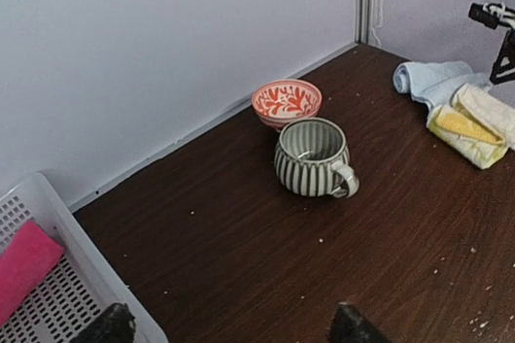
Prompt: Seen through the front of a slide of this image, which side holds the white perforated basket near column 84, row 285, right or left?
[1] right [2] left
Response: 2

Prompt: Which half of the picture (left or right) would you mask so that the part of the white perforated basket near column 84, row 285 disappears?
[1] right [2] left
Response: 2

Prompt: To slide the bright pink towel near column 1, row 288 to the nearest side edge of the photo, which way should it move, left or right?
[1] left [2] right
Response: 1

